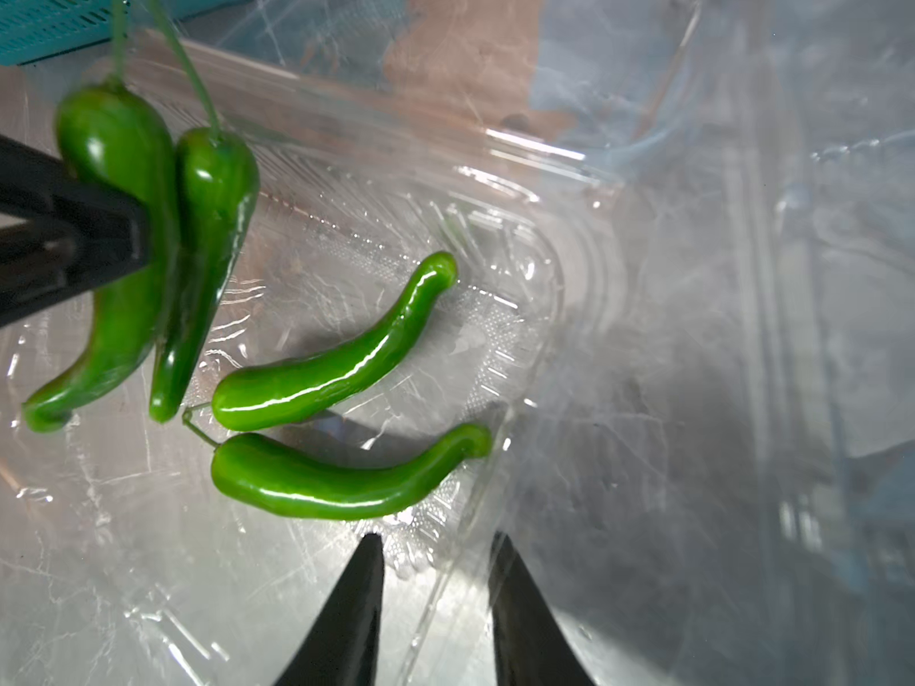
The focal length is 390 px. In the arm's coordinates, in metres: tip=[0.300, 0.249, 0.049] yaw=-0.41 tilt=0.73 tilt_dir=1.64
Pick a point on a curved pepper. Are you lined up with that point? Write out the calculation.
Curved pepper: pixel (261, 473)
Going straight down, the gripper lands at: (479, 515)
Error right in the picture ≈ -0.079 m
Error up in the picture ≈ 0.010 m
Picture right, in the arm's axes = (cos(yaw), sin(yaw)) = (cos(-0.41), sin(-0.41)) = (0.917, -0.399)
Picture up, in the arm's axes = (-sin(yaw), cos(yaw)) = (0.399, 0.917)
Move = error right × picture right + error up × picture up = -0.079 × (0.917, -0.399) + 0.010 × (0.399, 0.917) = (-0.068, 0.041) m
New position = tip + move = (0.300, 0.249) + (-0.068, 0.041) = (0.232, 0.290) m
Length of the move = √((-0.068)² + 0.041²) = 0.079 m
Lined up (within 0.02 m)? 0.079 ≥ 0.02, so no
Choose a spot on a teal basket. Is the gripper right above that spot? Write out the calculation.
Teal basket: pixel (10, 32)
Going straight down, the gripper lands at: (479, 515)
Error right in the picture ≈ -0.306 m
Error up in the picture ≈ 0.257 m
Picture right, in the arm's axes = (cos(yaw), sin(yaw)) = (cos(-0.41), sin(-0.41)) = (0.917, -0.399)
Picture up, in the arm's axes = (-sin(yaw), cos(yaw)) = (0.399, 0.917)
Move = error right × picture right + error up × picture up = -0.306 × (0.917, -0.399) + 0.257 × (0.399, 0.917) = (-0.178, 0.358) m
New position = tip + move = (0.300, 0.249) + (-0.178, 0.358) = (0.122, 0.607) m
Length of the move = √((-0.178)² + 0.358²) = 0.400 m
Lined up (within 0.02 m)? 0.400 ≥ 0.02, so no
